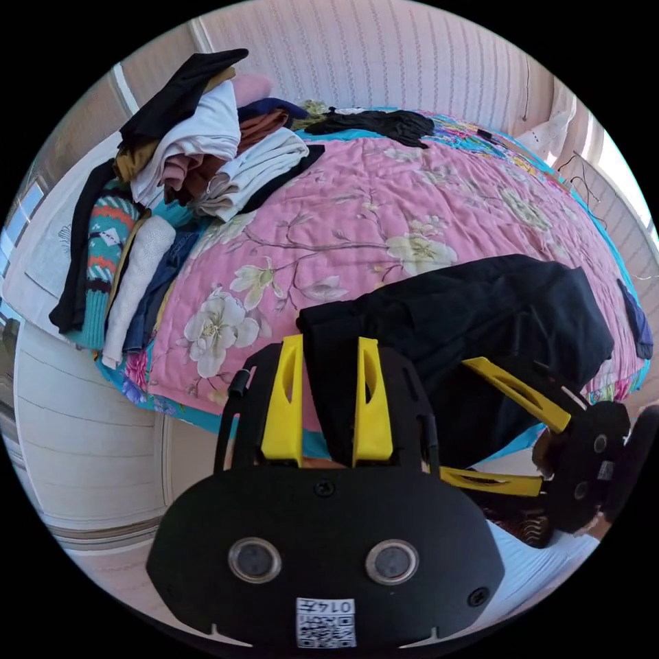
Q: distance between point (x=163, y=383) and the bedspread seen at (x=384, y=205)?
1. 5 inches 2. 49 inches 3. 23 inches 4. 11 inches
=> 3.
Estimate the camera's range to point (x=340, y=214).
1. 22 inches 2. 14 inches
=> 2.
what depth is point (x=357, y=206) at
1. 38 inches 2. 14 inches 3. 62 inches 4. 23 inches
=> 2.
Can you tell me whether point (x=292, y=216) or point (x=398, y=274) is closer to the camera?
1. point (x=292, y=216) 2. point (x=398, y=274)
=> 2.
